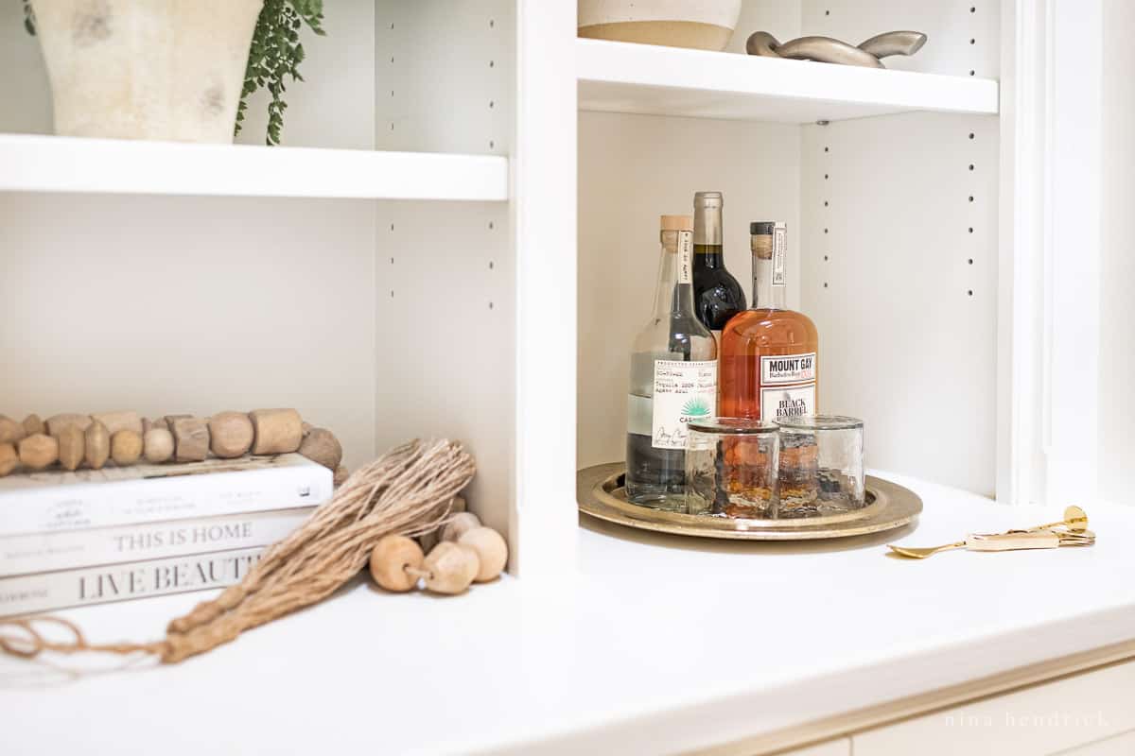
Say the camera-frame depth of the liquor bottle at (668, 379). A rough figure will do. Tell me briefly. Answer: The camera is 1.7 meters from the liquor bottle at (668, 379).
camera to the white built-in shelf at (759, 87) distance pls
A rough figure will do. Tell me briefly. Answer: Roughly 1.6 meters from the viewpoint.
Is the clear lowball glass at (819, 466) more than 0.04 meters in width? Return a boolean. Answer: true
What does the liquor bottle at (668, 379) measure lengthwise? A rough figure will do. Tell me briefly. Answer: That's around 0.3 meters.
